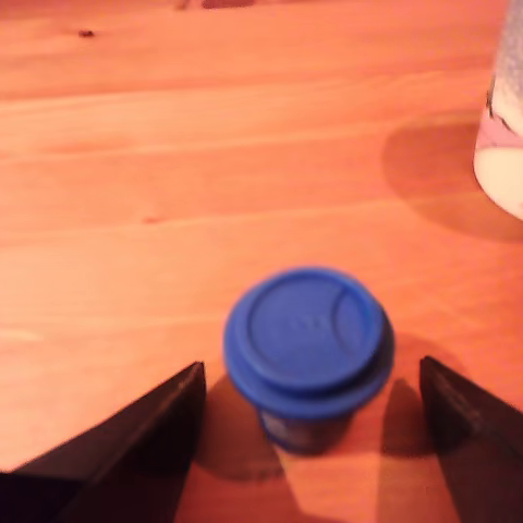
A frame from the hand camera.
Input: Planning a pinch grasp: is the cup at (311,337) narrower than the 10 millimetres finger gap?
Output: no
